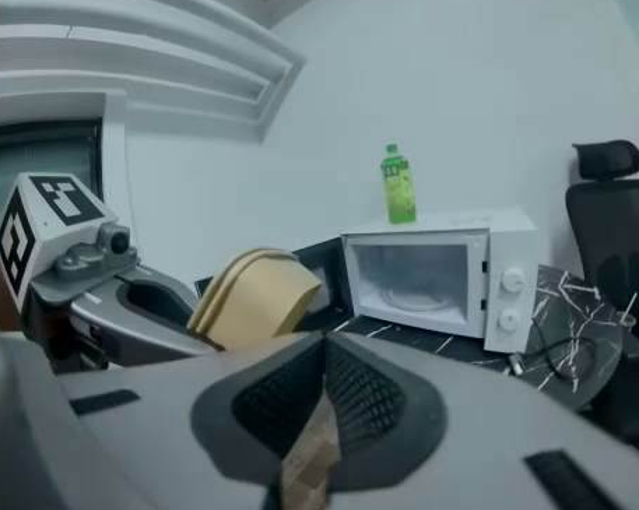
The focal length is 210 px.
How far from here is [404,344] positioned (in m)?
0.443

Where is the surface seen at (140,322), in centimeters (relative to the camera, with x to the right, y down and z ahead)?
(-11.4, 4.6, 11.2)

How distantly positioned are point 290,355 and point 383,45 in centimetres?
131.5

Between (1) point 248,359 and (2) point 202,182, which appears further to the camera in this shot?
(2) point 202,182

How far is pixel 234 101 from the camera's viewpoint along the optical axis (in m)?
1.190

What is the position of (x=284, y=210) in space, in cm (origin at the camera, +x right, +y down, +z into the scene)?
(-24.6, -30.9, 143.6)

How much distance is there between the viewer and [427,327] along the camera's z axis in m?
0.452

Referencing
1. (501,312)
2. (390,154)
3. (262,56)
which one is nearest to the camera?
(501,312)

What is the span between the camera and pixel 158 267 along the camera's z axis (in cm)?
95.6

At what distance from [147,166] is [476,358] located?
4.805 ft

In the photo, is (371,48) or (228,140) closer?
(371,48)

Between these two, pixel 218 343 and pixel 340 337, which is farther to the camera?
pixel 218 343

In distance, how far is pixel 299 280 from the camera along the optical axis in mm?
156

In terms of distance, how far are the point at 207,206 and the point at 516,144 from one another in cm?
159.3

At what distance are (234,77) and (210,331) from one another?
1624 millimetres

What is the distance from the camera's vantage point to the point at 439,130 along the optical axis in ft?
2.497

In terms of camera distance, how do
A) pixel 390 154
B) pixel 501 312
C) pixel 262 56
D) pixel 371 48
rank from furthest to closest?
pixel 262 56 > pixel 371 48 > pixel 390 154 > pixel 501 312

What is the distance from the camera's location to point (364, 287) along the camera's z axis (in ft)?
1.906

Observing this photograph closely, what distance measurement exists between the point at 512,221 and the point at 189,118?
60.43 inches

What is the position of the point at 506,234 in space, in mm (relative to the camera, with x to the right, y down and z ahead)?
(292, -24, 261)

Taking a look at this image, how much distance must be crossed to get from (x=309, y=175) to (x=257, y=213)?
0.451 meters

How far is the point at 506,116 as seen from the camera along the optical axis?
1.900ft

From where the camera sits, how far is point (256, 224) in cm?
140.3
